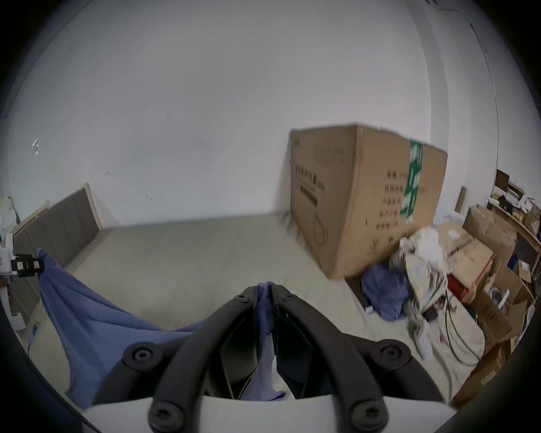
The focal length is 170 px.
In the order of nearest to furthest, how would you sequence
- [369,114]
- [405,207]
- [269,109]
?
1. [405,207]
2. [269,109]
3. [369,114]

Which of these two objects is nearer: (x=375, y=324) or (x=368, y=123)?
(x=375, y=324)

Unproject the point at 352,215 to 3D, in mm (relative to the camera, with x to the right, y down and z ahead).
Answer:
(229, -2, 434)

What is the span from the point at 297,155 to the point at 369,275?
2.120 feet

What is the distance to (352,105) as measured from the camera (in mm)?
834

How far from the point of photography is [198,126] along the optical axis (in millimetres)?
783

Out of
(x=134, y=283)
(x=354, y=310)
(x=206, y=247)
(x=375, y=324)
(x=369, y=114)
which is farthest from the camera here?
(x=369, y=114)

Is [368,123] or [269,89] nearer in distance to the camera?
[269,89]

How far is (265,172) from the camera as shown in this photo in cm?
96.3

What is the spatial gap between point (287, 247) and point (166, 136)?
89.6 cm

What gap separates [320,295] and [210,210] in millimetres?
807

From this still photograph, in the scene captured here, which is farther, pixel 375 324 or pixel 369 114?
pixel 369 114

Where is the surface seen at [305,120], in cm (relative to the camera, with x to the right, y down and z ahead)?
(20.7, -55.7, 85.8)

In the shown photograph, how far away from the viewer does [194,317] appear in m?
0.405

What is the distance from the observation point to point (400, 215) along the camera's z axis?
45.9 cm

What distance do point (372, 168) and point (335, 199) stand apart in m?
0.150

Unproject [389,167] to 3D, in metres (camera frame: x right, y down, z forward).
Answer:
(0.338, -0.137, 0.381)

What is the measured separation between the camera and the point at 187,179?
0.899m

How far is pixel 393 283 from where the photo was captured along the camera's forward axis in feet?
1.311

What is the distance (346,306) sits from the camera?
17.10 inches

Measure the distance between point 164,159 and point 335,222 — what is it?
3.155ft

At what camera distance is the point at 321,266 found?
60.5 cm

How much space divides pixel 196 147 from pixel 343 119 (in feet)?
2.972
